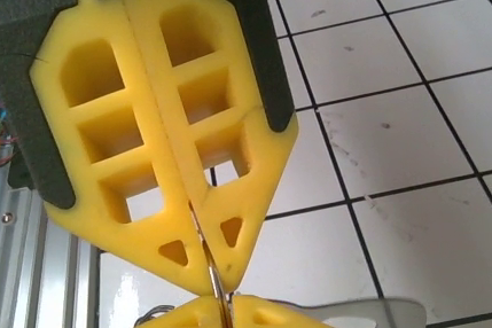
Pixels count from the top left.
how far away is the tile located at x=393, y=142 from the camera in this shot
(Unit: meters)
~0.371 m
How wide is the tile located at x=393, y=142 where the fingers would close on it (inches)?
~3.8 in
